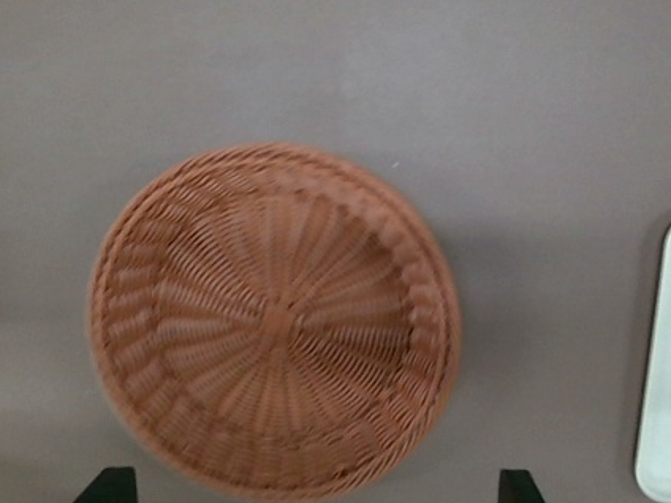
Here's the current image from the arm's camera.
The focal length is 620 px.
will need to grip the empty basket, how wide is it
Tell me briefly. It's about 11.5 in across.
What's the camera depth reading for the empty basket? Tell me briefly. It's roughly 20.4 in from the lens.
